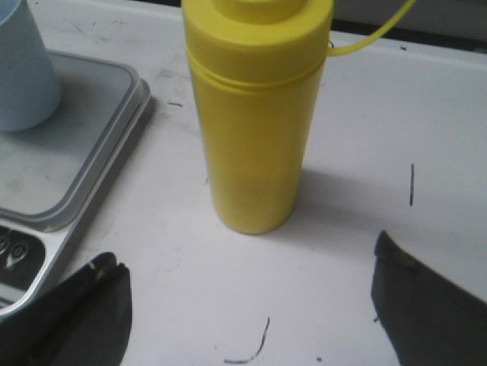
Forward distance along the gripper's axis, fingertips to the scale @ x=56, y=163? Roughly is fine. 15 cm
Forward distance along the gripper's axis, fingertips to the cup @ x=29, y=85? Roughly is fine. 15 cm
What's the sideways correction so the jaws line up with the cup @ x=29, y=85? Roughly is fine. left 14 cm
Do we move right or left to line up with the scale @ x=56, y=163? left
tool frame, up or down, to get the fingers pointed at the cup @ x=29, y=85 up
